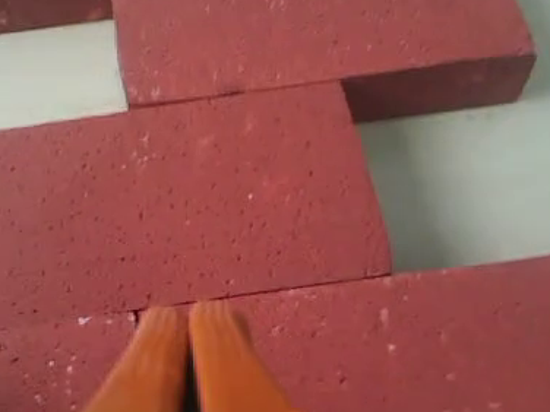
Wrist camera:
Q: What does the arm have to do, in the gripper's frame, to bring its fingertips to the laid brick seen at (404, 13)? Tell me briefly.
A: I'd say 13 cm to the right, 1 cm up and 33 cm forward.
